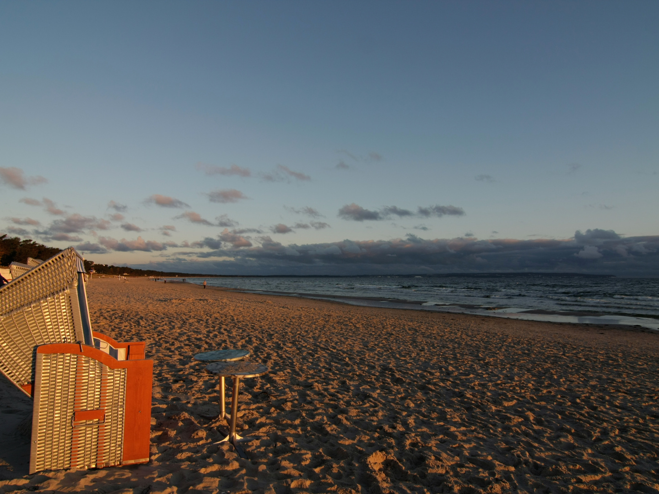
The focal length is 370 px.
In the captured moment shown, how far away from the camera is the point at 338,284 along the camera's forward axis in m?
71.0

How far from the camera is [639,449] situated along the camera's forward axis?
3989mm

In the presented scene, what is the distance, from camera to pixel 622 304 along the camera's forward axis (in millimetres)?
28695

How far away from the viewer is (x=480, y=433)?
4125 millimetres

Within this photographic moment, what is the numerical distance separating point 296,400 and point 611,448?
138 inches

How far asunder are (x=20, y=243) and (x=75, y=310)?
8726 cm

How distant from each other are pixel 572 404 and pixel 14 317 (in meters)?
6.55

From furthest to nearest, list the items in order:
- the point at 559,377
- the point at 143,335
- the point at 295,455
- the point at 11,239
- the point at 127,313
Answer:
the point at 11,239
the point at 127,313
the point at 143,335
the point at 559,377
the point at 295,455

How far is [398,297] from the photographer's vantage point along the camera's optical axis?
106 feet

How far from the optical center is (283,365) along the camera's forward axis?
6.58 m

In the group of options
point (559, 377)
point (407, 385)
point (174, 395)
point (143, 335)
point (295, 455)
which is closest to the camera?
point (295, 455)

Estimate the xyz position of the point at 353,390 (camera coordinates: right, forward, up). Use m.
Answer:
(0.35, 5.35, -2.10)

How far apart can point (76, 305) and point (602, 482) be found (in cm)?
468

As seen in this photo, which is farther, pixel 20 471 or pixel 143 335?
pixel 143 335

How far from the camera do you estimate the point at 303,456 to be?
3.39 m

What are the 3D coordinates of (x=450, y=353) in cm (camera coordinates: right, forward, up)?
(274, 841, -244)

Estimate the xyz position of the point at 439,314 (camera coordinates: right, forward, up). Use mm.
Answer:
(5460, 18422, -3403)

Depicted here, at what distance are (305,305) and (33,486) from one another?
1918 cm

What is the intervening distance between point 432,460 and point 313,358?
3.98 metres

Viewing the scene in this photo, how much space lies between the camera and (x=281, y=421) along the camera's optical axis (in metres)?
4.15

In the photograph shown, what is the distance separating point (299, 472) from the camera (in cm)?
310

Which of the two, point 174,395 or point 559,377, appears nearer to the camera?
point 174,395

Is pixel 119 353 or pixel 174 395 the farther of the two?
pixel 174 395
